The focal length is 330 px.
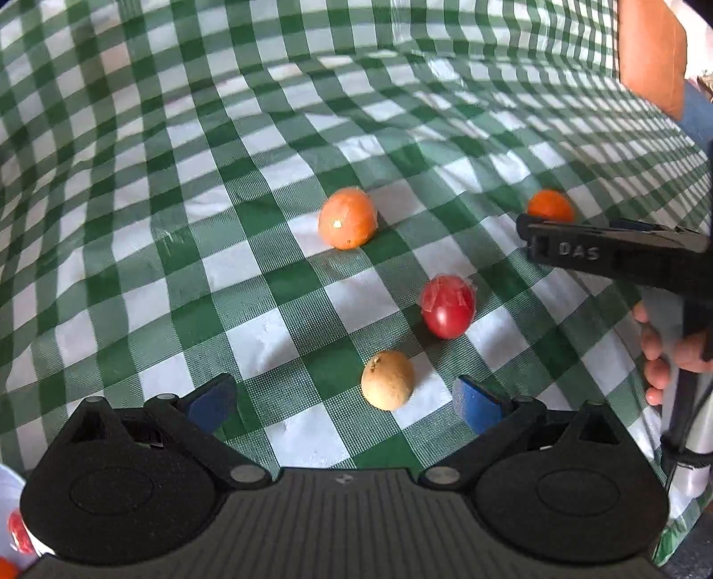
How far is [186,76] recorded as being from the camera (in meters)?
0.291

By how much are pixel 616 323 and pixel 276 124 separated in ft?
1.050

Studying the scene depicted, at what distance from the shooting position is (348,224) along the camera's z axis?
0.187 meters

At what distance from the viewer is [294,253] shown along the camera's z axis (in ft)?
0.652

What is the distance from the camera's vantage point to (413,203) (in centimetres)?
22.2

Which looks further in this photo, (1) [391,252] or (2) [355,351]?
(1) [391,252]

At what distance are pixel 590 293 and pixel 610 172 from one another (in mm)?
212

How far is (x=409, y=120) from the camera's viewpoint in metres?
0.269

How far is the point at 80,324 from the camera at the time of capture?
0.167 m

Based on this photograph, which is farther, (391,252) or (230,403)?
(391,252)

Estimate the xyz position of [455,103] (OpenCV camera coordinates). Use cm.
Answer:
(11.4, -20.4, 29.3)

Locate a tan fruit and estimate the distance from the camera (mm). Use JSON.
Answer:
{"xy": [387, 379], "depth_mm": 146}

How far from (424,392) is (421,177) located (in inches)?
6.15

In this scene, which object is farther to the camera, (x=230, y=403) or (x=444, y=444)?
(x=444, y=444)

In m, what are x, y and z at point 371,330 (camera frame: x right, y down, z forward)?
(0.013, 0.018, 0.177)

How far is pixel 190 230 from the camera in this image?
8.04 inches

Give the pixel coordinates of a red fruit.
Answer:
[19,532]

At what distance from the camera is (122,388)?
0.501ft

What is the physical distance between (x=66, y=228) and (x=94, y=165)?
85mm
